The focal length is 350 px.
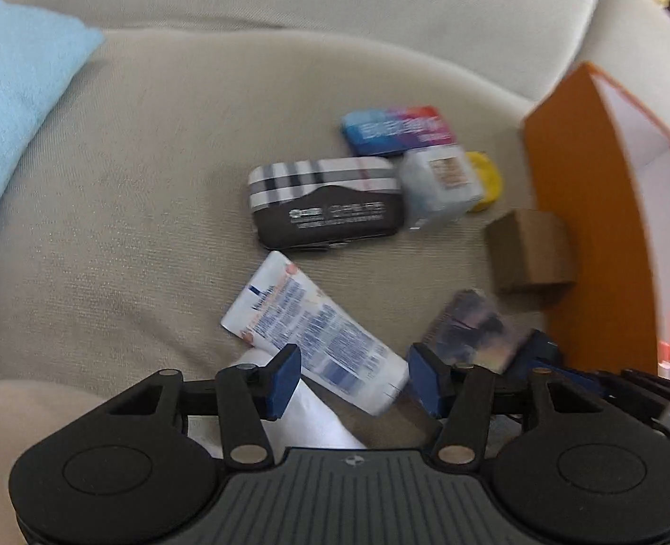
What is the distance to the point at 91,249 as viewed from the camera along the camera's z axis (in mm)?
193

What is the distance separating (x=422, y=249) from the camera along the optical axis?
0.809 ft

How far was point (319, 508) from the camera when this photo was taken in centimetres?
4.8

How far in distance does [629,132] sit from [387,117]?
0.306 meters

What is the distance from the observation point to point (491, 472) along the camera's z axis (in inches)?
2.10

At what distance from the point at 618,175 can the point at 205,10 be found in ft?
1.431

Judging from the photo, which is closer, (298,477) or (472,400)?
(298,477)

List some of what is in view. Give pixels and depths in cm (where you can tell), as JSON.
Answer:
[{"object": "grey cube", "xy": [440, 183], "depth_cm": 21.7}, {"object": "colourful pack", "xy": [397, 131], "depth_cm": 25.8}, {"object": "light blue cushion", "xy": [16, 107]}, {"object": "striped black case", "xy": [326, 202], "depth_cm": 21.8}, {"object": "brown carton", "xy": [530, 252], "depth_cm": 22.3}, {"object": "white tube", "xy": [315, 335], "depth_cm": 20.9}]

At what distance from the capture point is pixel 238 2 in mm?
295

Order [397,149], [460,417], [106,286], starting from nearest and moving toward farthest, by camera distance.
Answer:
1. [460,417]
2. [106,286]
3. [397,149]

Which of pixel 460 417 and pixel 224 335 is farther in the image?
pixel 224 335

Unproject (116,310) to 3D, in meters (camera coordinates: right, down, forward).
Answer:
(-0.135, 0.023, 0.186)

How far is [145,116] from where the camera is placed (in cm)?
23.1

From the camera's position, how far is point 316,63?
0.947 ft

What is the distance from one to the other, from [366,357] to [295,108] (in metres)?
0.199

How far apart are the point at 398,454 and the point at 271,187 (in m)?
0.187

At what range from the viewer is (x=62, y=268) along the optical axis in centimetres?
18.4

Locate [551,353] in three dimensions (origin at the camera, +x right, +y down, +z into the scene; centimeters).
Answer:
(15.8, 6.0, 21.8)
